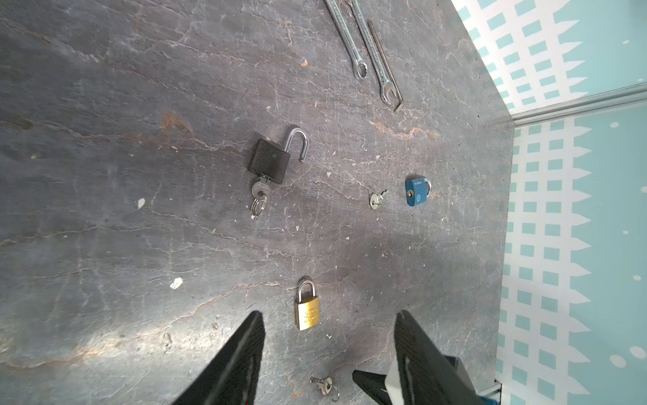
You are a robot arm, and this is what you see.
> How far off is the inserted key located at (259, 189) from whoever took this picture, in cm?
Approx. 20.4 centimeters.
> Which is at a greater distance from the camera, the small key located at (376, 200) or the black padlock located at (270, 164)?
The small key.
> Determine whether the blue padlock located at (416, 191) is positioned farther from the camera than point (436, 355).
Yep.
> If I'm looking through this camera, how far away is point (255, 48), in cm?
Approx. 20.8 centimeters.
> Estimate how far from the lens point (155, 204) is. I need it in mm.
Approx. 162 millimeters.
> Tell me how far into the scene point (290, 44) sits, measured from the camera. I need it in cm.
Approx. 23.0 centimeters.
